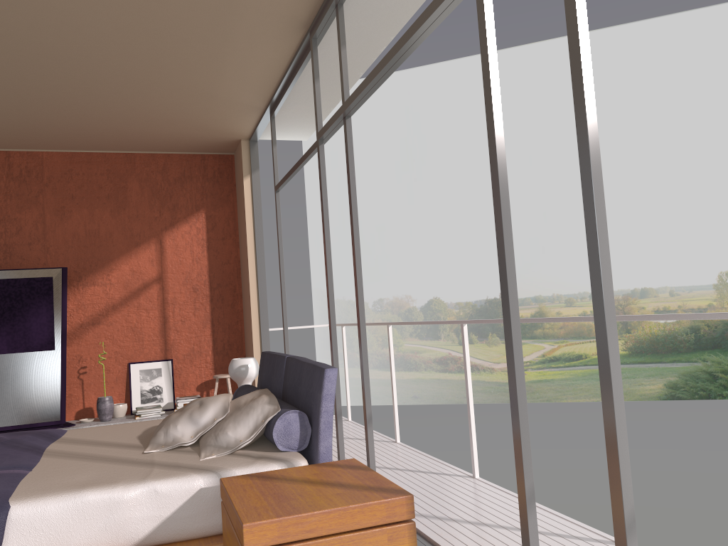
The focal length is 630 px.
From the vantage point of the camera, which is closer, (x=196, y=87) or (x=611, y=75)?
(x=196, y=87)

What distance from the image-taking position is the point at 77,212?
268 inches

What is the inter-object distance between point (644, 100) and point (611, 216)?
13.1 feet

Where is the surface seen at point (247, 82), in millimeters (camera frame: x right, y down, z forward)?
(-967, -1588, 5246)

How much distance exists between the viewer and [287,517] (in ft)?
6.37

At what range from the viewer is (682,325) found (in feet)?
67.2

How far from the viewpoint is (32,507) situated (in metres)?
2.36

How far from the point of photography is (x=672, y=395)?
20498mm

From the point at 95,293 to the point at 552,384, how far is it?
59.4 ft

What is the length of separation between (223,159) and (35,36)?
3230 millimetres

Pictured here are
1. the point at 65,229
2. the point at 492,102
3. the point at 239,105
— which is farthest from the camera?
the point at 65,229

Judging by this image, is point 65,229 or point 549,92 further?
point 549,92

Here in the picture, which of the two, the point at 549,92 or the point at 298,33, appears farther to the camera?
the point at 549,92

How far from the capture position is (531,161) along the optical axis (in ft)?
73.3

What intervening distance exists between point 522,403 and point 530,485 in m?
0.27

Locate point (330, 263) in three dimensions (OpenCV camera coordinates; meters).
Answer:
(-0.22, -0.06, 4.25)

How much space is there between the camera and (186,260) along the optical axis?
281 inches

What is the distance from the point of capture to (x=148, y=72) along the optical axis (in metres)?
4.90

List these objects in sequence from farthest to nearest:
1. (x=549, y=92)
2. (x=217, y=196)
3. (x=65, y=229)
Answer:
1. (x=549, y=92)
2. (x=217, y=196)
3. (x=65, y=229)

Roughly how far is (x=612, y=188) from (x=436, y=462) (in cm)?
1908

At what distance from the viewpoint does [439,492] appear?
3.77 meters

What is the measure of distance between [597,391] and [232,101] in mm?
18903

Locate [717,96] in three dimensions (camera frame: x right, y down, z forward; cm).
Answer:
(1142, -570, 2036)
